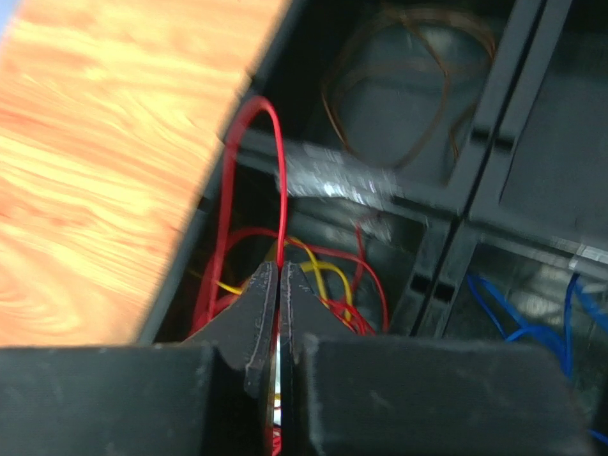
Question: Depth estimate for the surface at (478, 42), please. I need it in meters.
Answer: 0.27 m.

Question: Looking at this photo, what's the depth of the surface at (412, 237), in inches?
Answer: 8 in.

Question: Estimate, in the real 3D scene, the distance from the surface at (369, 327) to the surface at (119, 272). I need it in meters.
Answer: 0.19 m.

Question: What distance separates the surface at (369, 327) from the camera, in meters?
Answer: 0.24 m.

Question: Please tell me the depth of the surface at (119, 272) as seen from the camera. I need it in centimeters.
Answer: 30 cm.

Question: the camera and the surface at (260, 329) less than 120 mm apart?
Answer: Yes.

